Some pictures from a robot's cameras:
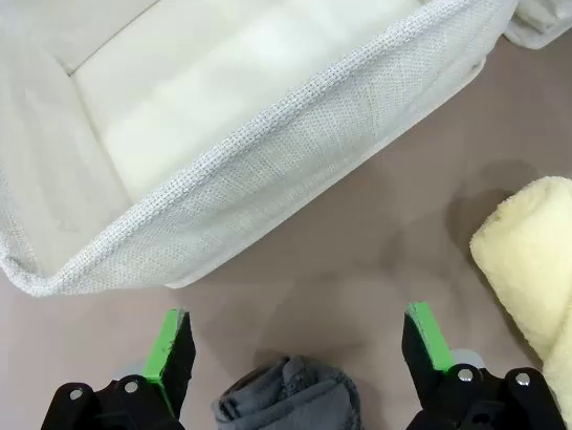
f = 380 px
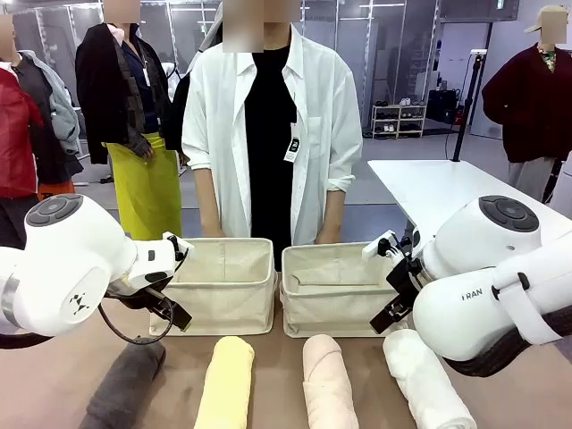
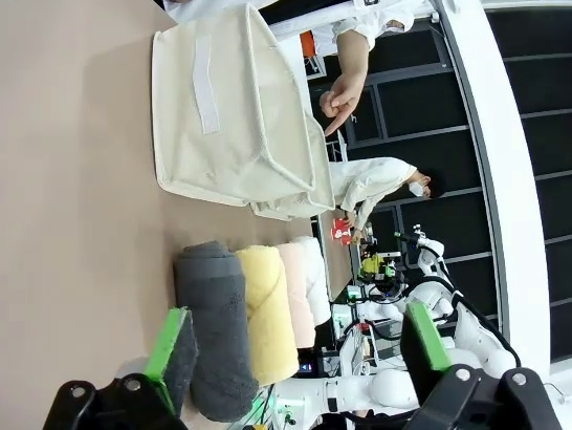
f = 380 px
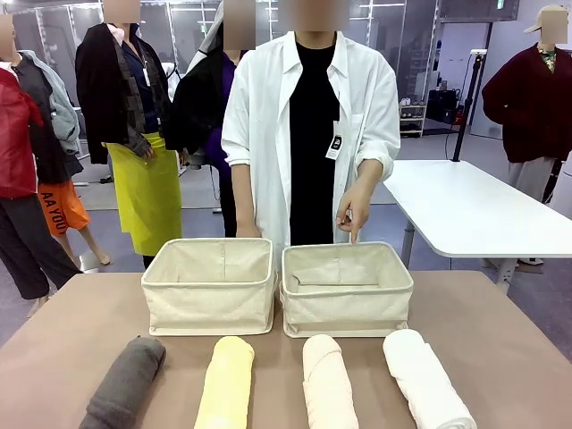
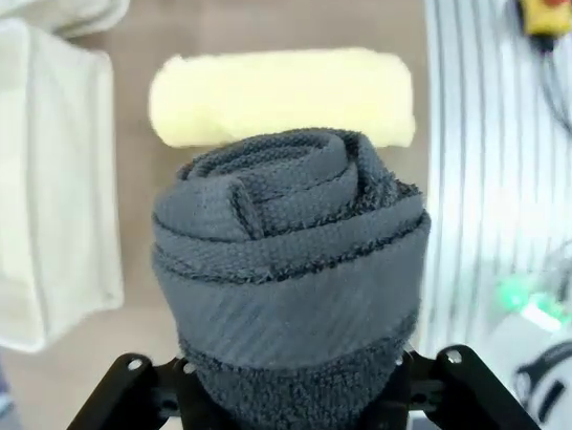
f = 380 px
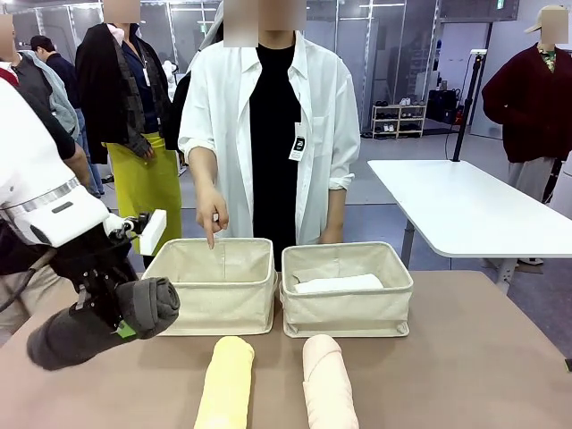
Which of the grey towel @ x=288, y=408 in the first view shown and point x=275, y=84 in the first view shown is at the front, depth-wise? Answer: the grey towel @ x=288, y=408 in the first view shown
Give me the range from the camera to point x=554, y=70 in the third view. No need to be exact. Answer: 3643 millimeters
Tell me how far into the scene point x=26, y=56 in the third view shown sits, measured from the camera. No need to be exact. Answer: 241 millimeters
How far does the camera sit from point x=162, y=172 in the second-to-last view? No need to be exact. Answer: 373 millimeters
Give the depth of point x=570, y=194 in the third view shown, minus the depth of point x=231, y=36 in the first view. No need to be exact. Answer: 3398 millimeters
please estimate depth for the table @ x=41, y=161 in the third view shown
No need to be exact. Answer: 256 millimeters
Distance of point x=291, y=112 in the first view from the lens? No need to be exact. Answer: 110 millimeters
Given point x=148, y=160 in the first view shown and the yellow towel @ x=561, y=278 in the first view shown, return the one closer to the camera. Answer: the yellow towel @ x=561, y=278 in the first view shown
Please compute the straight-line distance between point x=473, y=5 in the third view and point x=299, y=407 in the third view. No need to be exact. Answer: 4965 millimeters
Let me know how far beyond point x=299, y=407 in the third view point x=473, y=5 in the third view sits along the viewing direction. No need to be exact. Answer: 2911 millimeters
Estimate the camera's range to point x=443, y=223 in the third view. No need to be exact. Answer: 4432 millimeters
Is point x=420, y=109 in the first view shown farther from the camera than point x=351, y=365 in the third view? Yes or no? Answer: no
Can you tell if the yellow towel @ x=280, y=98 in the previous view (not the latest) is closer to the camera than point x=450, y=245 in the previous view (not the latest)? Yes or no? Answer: yes
